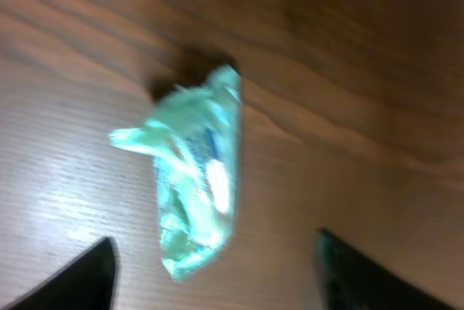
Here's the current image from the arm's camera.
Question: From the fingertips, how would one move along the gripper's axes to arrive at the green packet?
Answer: 11 millimeters to the left, 20 millimeters up, 66 millimeters forward.

